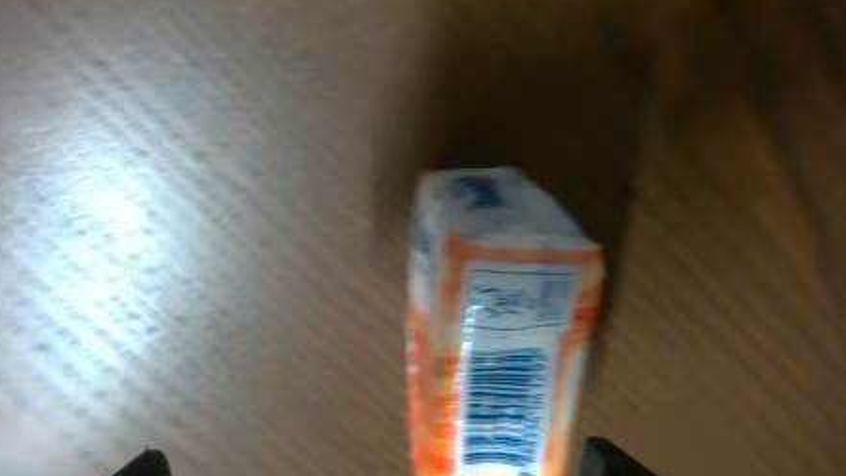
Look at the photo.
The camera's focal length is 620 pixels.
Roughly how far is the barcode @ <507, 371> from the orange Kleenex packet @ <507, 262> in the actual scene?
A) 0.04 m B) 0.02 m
B)
